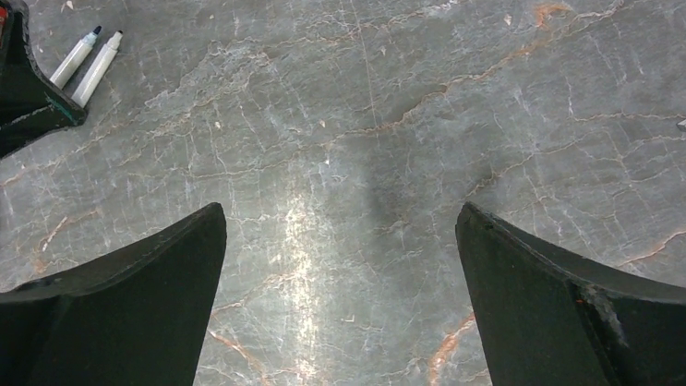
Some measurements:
Q1. What's the lateral misalignment of the white pen at (101, 63) relative to the jaws?
a: 174 mm to the right b: 174 mm to the left
A1. b

Q2. find the forward offset of the white pen at (101, 63) from the fingertips along the gripper's axis
a: 242 mm b: 156 mm
A2. b

